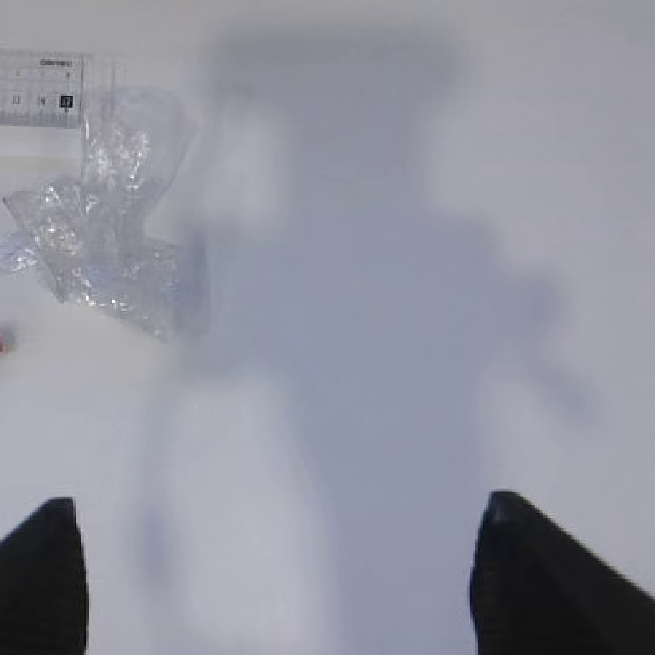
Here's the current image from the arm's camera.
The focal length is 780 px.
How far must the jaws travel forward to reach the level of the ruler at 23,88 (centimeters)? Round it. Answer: Approx. 24 cm
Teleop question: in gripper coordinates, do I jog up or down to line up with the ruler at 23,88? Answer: Up
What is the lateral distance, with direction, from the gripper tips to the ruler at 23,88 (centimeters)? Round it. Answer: 10 cm left
